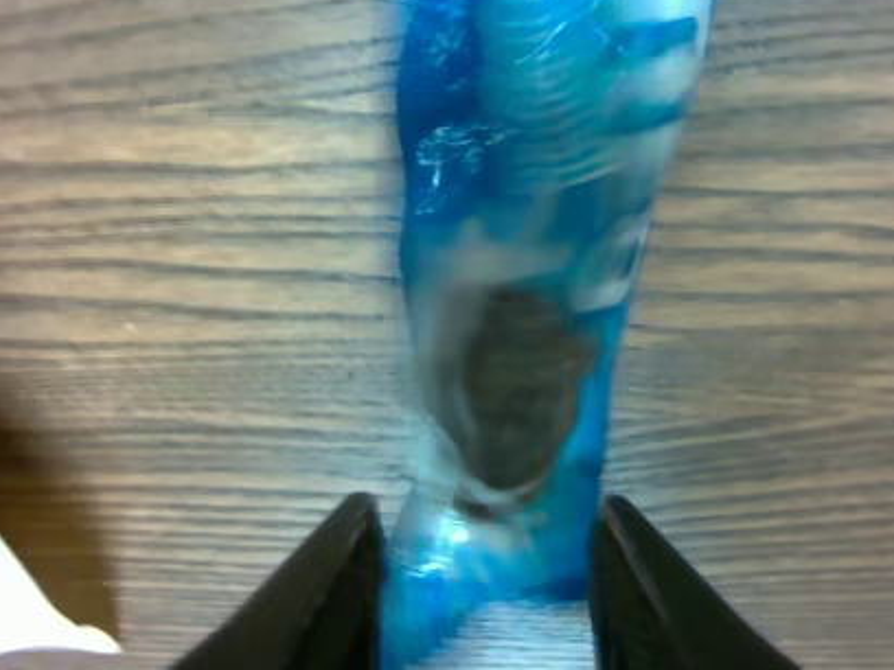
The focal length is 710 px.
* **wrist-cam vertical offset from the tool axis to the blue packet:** up: 55mm
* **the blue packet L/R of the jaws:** right
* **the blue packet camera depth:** 131mm
